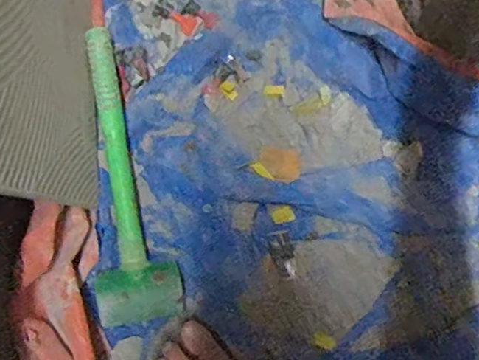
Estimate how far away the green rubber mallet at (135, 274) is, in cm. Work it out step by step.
Edge pixels: (87, 31), (152, 319)
Physical size: about 34.7 cm
Apparent size = sqrt((152 - 87)^2 + (319 - 31)^2) = 295 px
Focal length: about 510 px
Depth = focal length * physical size / apparent size = 510 * 34.7 / 295 = 60.0 cm
